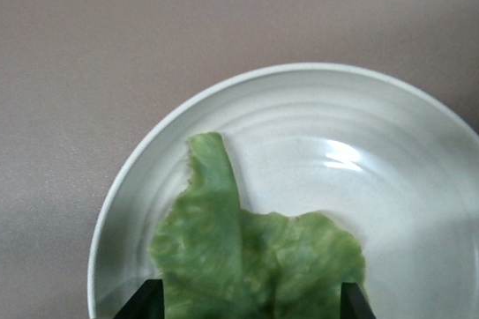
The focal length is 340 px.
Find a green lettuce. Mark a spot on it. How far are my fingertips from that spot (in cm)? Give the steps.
Where the fingertips would meet: at (252, 302), depth: about 16.4 cm
Green lettuce: at (251, 281), depth: about 15.8 cm
Forward = object depth - fingertip depth = 15.8 - 16.4 = -0.6 cm
Right of the fingertips: about 0.0 cm
Down from the fingertips: about -1.2 cm
Straight-line distance = sqrt(forward^2 + right^2 + down^2) = sqrt((-0.6)^2 + 0.0^2 + (-1.2)^2) = 1.3 cm
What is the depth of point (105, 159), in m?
0.174
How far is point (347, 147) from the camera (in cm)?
16.8
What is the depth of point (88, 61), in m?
0.172
